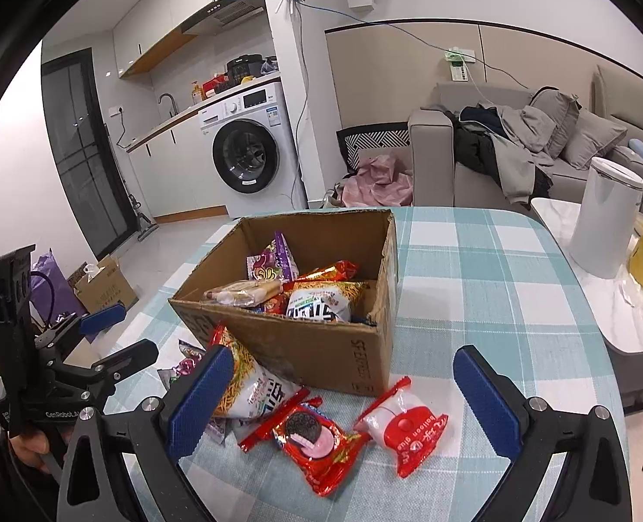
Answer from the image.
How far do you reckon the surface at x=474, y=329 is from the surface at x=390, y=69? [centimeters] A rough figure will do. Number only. 230
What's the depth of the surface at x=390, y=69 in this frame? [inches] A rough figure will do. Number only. 69
